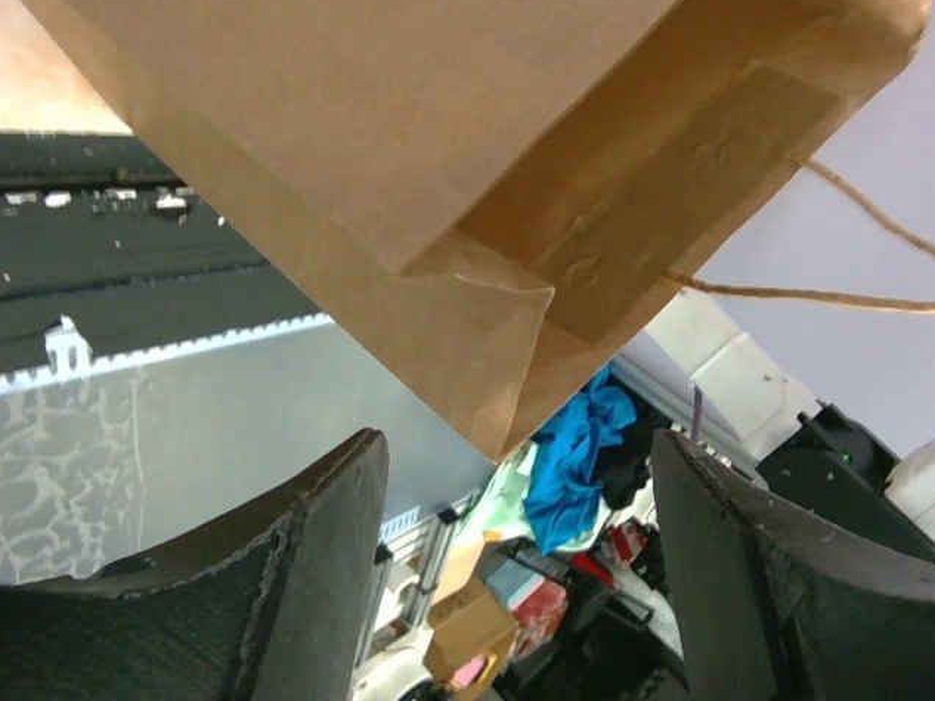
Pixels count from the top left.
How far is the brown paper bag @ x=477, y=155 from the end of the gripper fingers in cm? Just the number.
6.2
